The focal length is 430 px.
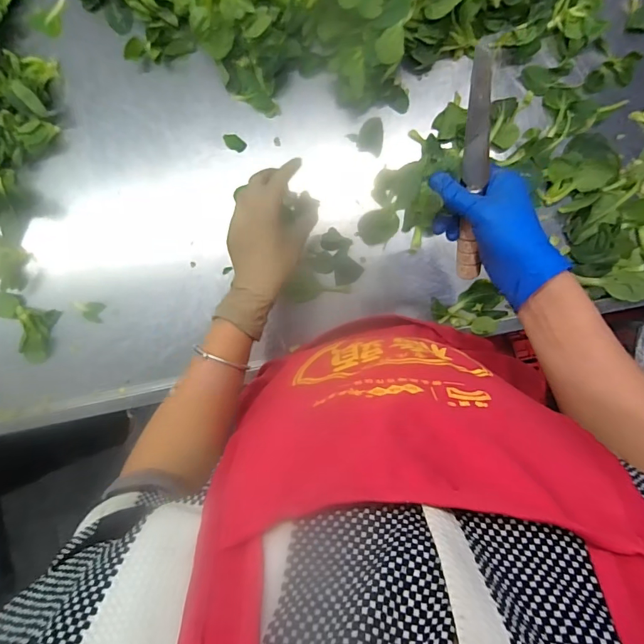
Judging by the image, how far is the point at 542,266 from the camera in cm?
36.1

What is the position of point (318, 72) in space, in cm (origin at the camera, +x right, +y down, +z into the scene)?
(-0.5, -32.7, 56.1)

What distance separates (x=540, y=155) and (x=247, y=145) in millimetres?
375

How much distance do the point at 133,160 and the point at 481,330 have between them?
1.692ft

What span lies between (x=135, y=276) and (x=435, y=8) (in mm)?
500

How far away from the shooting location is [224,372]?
434mm

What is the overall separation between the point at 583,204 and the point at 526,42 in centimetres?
20.9

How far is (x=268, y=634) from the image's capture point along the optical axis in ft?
0.52

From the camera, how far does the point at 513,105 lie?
0.54 meters

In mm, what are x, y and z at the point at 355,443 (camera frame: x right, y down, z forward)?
(17, 62, 220)

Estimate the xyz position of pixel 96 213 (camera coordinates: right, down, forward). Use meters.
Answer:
(-0.310, -0.149, 0.587)

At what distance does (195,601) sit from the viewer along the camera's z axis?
0.565 ft

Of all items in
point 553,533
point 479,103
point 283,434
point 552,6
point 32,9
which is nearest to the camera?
point 553,533

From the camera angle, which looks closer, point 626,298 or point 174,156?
point 626,298

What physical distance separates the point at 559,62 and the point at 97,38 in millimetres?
608

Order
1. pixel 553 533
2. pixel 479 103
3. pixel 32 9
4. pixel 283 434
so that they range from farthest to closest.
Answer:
pixel 32 9 > pixel 479 103 > pixel 283 434 > pixel 553 533

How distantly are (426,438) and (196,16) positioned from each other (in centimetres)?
54.4

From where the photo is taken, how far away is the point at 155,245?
1.911 feet

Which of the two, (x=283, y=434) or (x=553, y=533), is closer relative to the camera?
(x=553, y=533)

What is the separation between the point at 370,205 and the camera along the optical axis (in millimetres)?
572

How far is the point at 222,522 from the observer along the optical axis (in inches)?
7.92

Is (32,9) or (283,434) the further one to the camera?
(32,9)

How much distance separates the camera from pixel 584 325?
1.171 ft
